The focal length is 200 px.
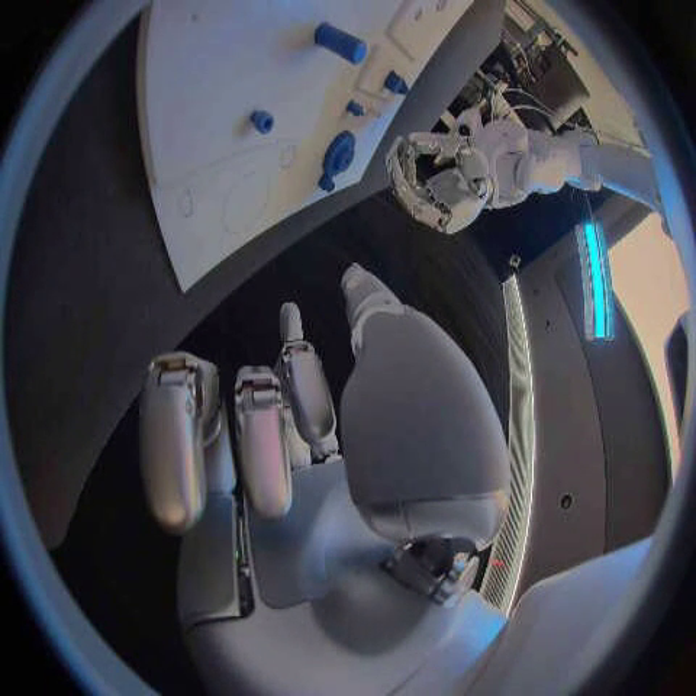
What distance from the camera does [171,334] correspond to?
197 millimetres

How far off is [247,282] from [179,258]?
158 millimetres

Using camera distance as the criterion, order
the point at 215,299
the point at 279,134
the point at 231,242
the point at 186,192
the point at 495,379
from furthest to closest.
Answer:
the point at 495,379
the point at 215,299
the point at 231,242
the point at 279,134
the point at 186,192

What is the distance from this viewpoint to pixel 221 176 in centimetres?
12.2

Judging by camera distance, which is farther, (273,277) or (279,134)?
(273,277)

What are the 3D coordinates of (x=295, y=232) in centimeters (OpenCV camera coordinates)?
(-9.2, -17.5, 34.4)

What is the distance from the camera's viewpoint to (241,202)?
165 mm

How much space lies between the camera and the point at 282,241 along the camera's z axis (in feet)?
1.058

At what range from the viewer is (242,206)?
0.171 m

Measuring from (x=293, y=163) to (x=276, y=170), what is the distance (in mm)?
26

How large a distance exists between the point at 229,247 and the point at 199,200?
78 millimetres

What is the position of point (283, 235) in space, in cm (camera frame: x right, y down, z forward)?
(-10.6, -15.7, 31.5)

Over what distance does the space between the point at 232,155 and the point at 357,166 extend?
27.6 cm

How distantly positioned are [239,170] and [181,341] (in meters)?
0.205

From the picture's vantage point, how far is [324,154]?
21.5cm

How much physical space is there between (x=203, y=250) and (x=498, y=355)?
2206 millimetres

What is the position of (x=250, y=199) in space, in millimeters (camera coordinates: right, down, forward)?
(-99, -126, 173)

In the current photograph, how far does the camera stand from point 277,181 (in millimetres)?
188

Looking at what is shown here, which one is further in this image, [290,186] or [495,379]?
[495,379]

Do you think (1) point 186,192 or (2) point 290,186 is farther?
(2) point 290,186

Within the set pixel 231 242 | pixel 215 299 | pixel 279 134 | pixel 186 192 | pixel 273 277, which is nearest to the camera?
pixel 186 192

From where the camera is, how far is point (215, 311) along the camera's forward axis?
0.848ft

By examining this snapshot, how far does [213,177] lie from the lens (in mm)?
117
